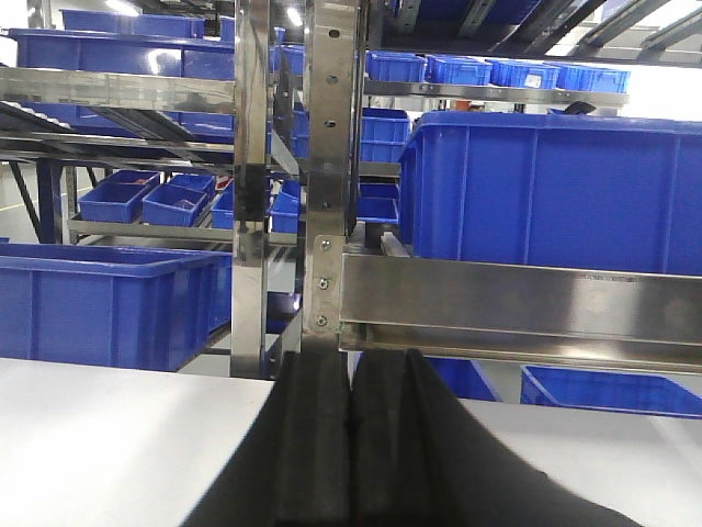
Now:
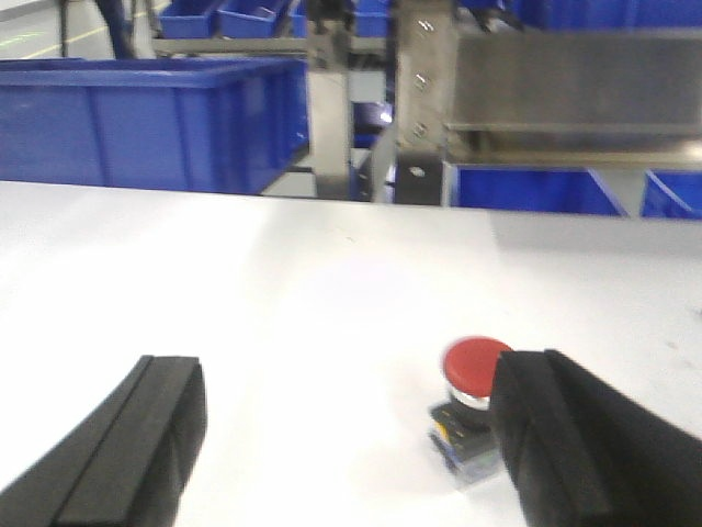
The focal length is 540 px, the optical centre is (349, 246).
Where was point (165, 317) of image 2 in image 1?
[89, 478]
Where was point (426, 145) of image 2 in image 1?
[326, 333]
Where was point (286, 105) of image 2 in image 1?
[207, 293]
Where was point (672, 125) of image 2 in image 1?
[495, 326]
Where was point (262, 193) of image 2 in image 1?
[180, 371]
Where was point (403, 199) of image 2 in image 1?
hidden
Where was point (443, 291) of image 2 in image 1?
hidden
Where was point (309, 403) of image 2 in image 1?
out of view
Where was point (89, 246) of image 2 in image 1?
[17, 414]
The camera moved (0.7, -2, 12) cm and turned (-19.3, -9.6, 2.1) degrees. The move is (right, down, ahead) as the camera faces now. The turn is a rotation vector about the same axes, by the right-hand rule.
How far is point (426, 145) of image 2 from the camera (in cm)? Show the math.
Same point in image 1: (326, 333)
Lens distortion: small
With the camera's turn undone = (326, 333) rotated by (19.3, 9.6, -2.1) degrees = (418, 148)
Parallax in x = 418 - 426 = -8 px, too small to triangulate
Depth ≈ 55.5 cm
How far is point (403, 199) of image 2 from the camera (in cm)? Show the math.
Same point in image 1: hidden, so can't triangulate
Depth ≈ 59.2 cm
